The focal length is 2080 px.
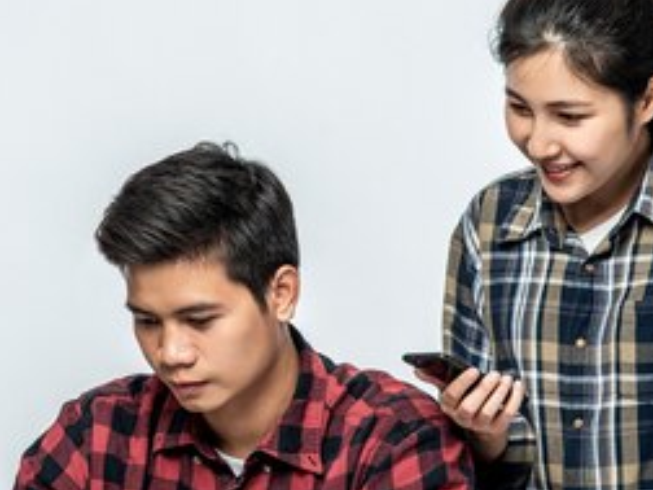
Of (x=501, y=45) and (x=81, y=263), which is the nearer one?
(x=501, y=45)

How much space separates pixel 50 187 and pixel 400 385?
155 cm

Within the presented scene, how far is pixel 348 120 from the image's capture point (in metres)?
3.64

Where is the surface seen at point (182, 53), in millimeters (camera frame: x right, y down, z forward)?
(-252, -336, 3640)

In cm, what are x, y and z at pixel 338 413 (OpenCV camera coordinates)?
(1, 18, 220)

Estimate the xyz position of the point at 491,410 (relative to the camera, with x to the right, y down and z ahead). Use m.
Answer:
(0.16, 0.17, 2.09)

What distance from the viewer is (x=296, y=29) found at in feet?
12.0

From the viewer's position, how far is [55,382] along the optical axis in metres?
3.60

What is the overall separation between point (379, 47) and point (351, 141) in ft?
0.56

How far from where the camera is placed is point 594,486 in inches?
94.5

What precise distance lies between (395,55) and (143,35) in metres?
0.44

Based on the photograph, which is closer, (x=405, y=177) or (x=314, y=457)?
(x=314, y=457)

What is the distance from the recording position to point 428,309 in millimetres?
3561

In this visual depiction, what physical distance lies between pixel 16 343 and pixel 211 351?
1547 millimetres

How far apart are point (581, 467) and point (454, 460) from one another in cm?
31

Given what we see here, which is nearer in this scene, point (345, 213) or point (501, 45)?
point (501, 45)

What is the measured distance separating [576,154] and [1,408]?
1597mm

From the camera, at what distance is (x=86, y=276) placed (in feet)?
11.9

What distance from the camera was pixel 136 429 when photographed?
2.23 m

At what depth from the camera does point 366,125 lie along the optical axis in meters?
3.65

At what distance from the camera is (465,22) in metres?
3.66
